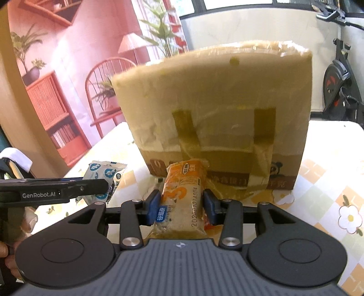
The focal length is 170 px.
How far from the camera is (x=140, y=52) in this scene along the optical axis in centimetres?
102.6

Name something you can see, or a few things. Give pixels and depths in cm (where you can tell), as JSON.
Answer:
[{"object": "exercise bike", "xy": [339, 75]}, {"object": "red snack wrapper", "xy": [206, 223]}, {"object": "orange snack bar packet", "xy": [182, 196], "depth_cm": 12.7}, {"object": "blue-dotted packet", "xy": [104, 173], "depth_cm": 19.5}]

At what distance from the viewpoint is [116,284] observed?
0.034 m

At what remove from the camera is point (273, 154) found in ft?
0.700

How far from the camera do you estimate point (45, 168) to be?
3.157 ft

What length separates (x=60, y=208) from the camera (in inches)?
13.68

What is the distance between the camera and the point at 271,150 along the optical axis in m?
0.205

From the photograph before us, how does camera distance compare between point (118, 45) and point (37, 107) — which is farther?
point (118, 45)

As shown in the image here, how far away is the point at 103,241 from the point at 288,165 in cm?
25.0

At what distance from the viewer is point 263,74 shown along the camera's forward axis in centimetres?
15.5

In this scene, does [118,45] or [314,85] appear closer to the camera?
[118,45]

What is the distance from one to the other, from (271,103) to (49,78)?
1.079 m

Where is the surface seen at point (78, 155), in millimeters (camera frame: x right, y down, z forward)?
(-665, 29, 968)

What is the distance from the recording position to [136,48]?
0.997 metres

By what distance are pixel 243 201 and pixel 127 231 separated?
0.240 metres

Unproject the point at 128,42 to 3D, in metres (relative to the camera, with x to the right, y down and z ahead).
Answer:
(-0.355, -0.733, 0.943)

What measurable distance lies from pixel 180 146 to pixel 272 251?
230 mm

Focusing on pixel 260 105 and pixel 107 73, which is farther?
pixel 107 73
